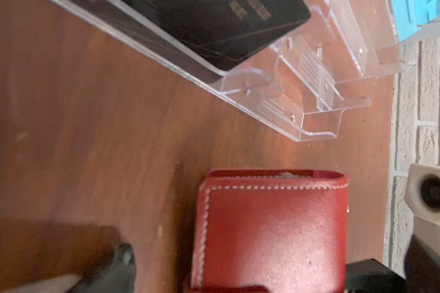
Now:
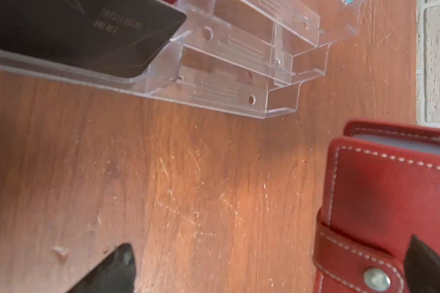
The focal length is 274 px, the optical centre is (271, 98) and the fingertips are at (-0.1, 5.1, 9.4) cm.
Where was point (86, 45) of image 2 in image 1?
[206, 24]
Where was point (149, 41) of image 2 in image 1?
[262, 36]
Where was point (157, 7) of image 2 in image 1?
[295, 1]
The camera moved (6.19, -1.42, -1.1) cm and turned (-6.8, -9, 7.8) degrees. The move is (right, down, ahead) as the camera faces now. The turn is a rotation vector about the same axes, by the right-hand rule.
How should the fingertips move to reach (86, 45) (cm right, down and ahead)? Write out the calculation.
Match in image 1: (206, 24)
Lens distortion: small
With the camera's turn undone = (206, 24) rotated by (6.8, 9, -7.8) degrees = (237, -3)
Parallax in x = 237 − 86 = 151 px
Pixels from centre = 237 − 271 = -34 px
Depth = (focal length × move right − pixels from centre × move ahead) / parallax = (274 × 6.19 − (-34) × (-1.1)) / 151 = (1696.06 − 37.4) / 151 = 1658.66 / 151 = 11.0 cm
Right of the camera = (x − centre x) × depth / focal length = (86 − 271) × 11.0 / 274 = -7.4 cm
Down from the camera = (y − centre y) × depth / focal length = (45 − 98) × 11.0 / 274 = -2.1 cm
From the fingertips = (right, down, depth) − fingertips = (-7.4, -2.1, 11.0) − (-0.1, 5.1, 9.4) = (-7.3, -7.2, 1.6) cm
Is that point where the fingertips would close? no
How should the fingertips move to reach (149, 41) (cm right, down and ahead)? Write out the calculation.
Match in image 1: (262, 36)
Lens distortion: small
With the camera's turn undone = (262, 36) rotated by (6.8, 9, -7.8) degrees = (295, -1)
Parallax in x = 295 − 149 = 146 px
Pixels from centre = 295 − 271 = 24 px
Depth = (focal length × move right − pixels from centre × move ahead) / parallax = (274 × 6.19 − 24 × (-1.1)) / 146 = (1696.06 − (-26.4)) / 146 = 1722.46 / 146 = 11.8 cm
Right of the camera ≈ -5.2 cm
Down from the camera ≈ -2.3 cm
From the fingertips = (right, down, depth) − fingertips = (-5.2, -2.3, 11.8) − (-0.1, 5.1, 9.4) = (-5.1, -7.4, 2.4) cm
Is that point where the fingertips would close? no
